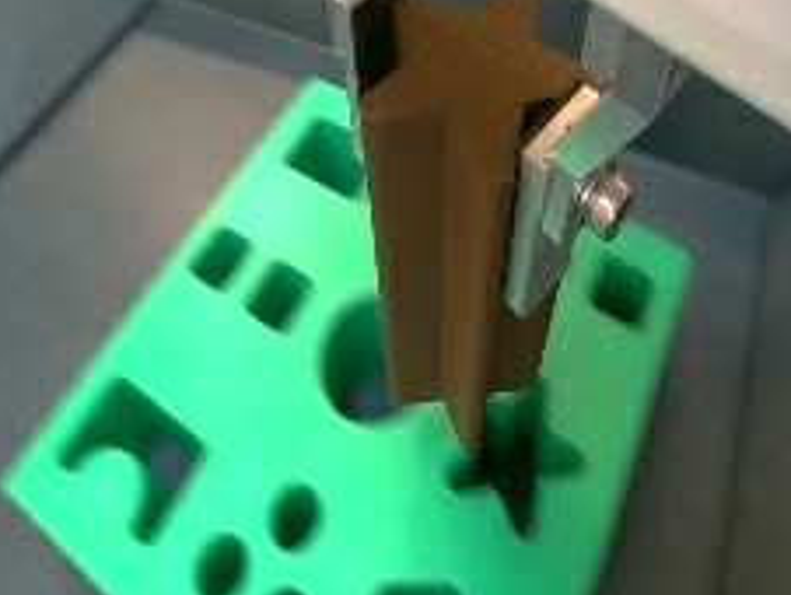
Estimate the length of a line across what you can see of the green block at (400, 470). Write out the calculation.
True size ≈ 23.6 cm
Edge pixels: (112, 339), (599, 562)
Apparent size = √((599 − 112)² + (562 − 339)²) = 536 px
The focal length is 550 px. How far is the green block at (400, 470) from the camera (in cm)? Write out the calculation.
Distance from the camera = focal length × true size ÷ apparent size = 550 × 23.6 ÷ 536 = 24.2 cm
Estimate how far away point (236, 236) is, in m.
0.29
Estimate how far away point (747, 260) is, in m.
0.32
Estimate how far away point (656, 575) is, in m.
0.25
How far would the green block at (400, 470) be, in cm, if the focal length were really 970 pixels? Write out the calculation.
Distance from the camera = focal length × true size ÷ apparent size = 970 × 23.6 ÷ 536 = 42.7 cm
